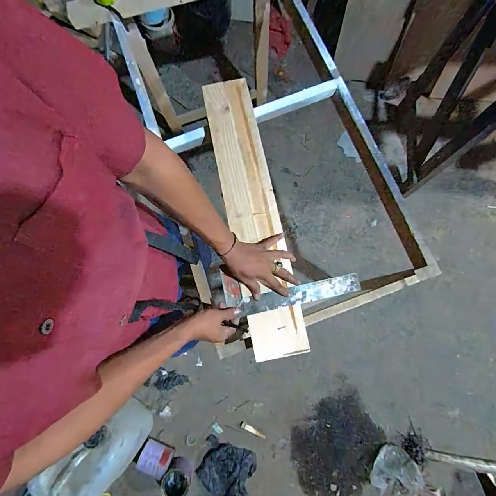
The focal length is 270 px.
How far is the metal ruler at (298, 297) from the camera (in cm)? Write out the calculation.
Endpoints: (236, 309), (359, 281)
Physical size ≈ 28.6 cm
Size in pixels = √((359 − 236)² + (309 − 281)²) = 126 px
Depth = focal length × physical size / size in pixels = 270 × 28.6 / 126 = 61.3 cm
